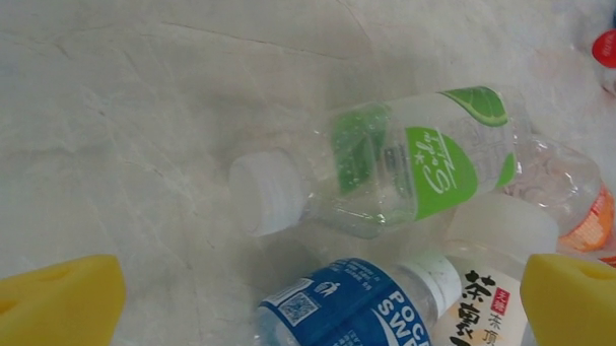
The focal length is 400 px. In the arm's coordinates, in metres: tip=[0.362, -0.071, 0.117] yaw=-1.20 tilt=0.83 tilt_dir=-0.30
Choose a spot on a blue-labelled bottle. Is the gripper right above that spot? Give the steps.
Blue-labelled bottle: at (345, 312)
Where the gripper would land: (195, 237)
Offset right in the picture ≈ 0.041 m
Offset up in the picture ≈ -0.026 m
Picture right, in the arm's axes = (cos(yaw), sin(yaw)) = (cos(-1.20), sin(-1.20)) = (0.362, -0.932)
Picture up, in the arm's axes = (-sin(yaw), cos(yaw)) = (0.932, 0.362)
Move = offset right * picture right + offset up * picture up = 0.041 * (0.362, -0.932) + (-0.026) * (0.932, 0.362) = (-0.009, -0.048) m
Goal = tip + move = (0.362, -0.071) + (-0.009, -0.048) = (0.353, -0.119) m
Length of the move = sqrt((-0.009)^2 + (-0.048)^2) = 0.049 m
Lined up (within 0.02 m)? 0.049 >= 0.02, so no
